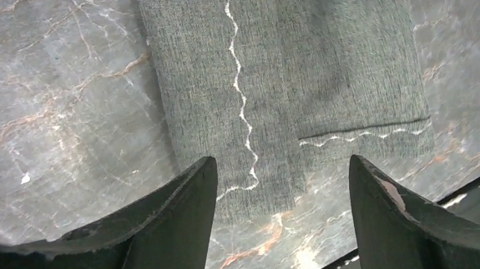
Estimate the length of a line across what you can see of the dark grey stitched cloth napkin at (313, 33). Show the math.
Real span ≈ 17.5 cm
Edge pixels: (159, 76), (407, 8)
Apparent span = √((407 - 159)² + (76 - 8)²) = 257 px
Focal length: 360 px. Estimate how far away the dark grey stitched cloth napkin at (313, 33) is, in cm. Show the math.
Distance = focal length × real span / apparent span = 360 × 17.5 / 257 = 24.5 cm
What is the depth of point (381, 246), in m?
0.098
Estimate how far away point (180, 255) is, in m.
0.096
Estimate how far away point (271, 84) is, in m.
0.235
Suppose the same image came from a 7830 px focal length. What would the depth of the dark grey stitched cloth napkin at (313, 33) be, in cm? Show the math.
Distance = focal length × real span / apparent span = 7830 × 17.5 / 257 = 533.2 cm
